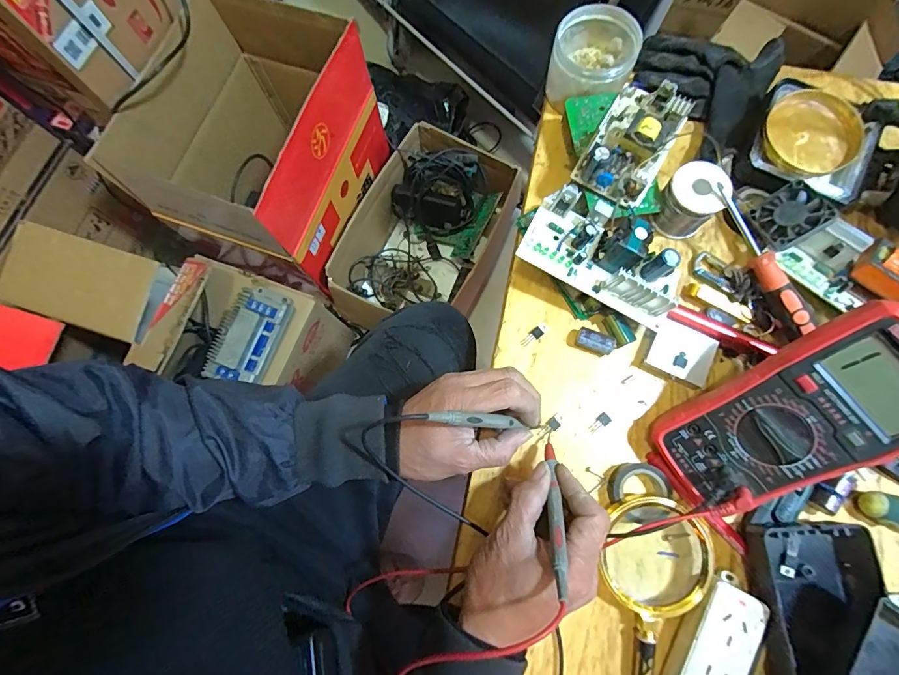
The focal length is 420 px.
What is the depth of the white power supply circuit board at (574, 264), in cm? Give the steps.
Endpoints: (529, 222), (676, 303)
Physical span ≈ 15.0 cm
Span in the image = √((676 - 529)² + (303 - 222)²) = 168 px
Distance = focal length × physical span / span in the image = 420 × 15.0 / 168 = 37.5 cm
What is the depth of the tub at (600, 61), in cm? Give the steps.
Endpoints: (592, 4), (592, 94)
Physical span ≈ 9.4 cm
Span in the image = 94 - 4 = 90 px
Distance = focal length × physical span / span in the image = 420 × 9.4 / 90 = 43.9 cm
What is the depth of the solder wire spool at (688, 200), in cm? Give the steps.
Endpoints: (655, 227), (723, 170)
Physical span ≈ 8.6 cm
Span in the image = √((723 - 655)² + (227 - 170)²) = 89 px
Distance = focal length × physical span / span in the image = 420 × 8.6 / 89 = 40.6 cm
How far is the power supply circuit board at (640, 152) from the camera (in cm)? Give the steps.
Endpoints: (668, 80), (604, 197)
Physical span ≈ 12.5 cm
Span in the image = √((668 - 604)² + (197 - 80)²) = 133 px
Distance = focal length × physical span / span in the image = 420 × 12.5 / 133 = 39.5 cm
